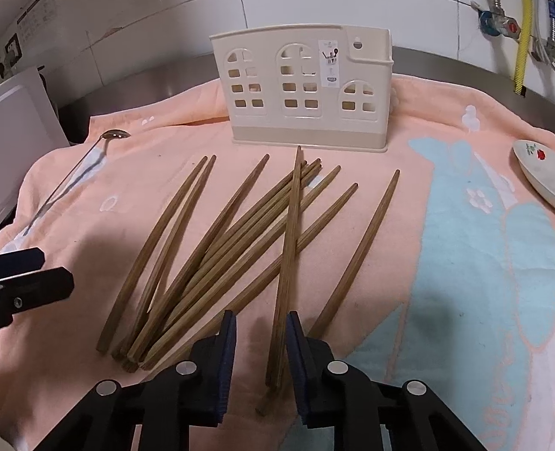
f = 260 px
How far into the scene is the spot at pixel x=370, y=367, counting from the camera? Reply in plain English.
From the viewpoint of this photo, the spot at pixel x=370, y=367 is 4.7 in away.
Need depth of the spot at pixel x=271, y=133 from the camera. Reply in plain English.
The spot at pixel x=271, y=133 is at a depth of 11.8 in.
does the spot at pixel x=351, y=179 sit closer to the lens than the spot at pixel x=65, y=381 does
no
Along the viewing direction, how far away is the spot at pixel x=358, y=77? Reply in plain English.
The distance from the camera to the spot at pixel x=358, y=77 is 8.9 in.
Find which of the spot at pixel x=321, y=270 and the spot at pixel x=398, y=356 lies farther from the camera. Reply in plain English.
Between the spot at pixel x=398, y=356 and the spot at pixel x=321, y=270, the one that lies farther from the camera is the spot at pixel x=321, y=270.
